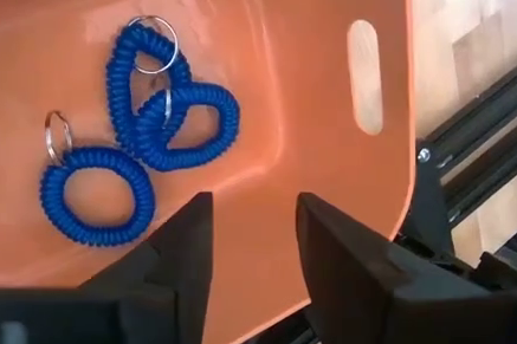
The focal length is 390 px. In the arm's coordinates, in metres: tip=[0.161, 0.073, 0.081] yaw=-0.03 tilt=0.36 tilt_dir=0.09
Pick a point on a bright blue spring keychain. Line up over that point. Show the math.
Bright blue spring keychain: pixel (146, 129)
Spot straight below the gripper: (180, 135)
Error right in the image ≈ -0.018 m
Error up in the image ≈ 0.007 m
Image right, in the arm's axes = (cos(yaw), sin(yaw)) = (cos(-0.03), sin(-0.03)) = (1.000, -0.030)
Image up, in the arm's axes = (-sin(yaw), cos(yaw)) = (0.030, 1.000)
Move = error right * image right + error up * image up = -0.018 * (1.000, -0.030) + 0.007 * (0.030, 1.000) = (-0.018, 0.008) m
Goal = tip + move = (0.161, 0.073) + (-0.018, 0.008) = (0.143, 0.081) m
Length of the move = sqrt((-0.018)^2 + 0.008^2) = 0.01970 m
Already lined up (within 0.02 m)? 0.01970 < 0.02, so yes
